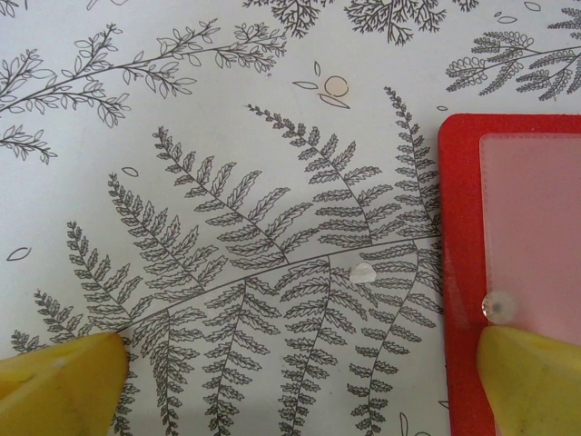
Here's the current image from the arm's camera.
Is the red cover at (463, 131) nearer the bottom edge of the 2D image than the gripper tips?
No.

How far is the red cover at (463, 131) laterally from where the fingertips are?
Probably 0.047 metres right.

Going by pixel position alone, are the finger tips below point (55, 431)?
No.

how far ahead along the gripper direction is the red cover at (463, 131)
Approximately 0.033 metres.

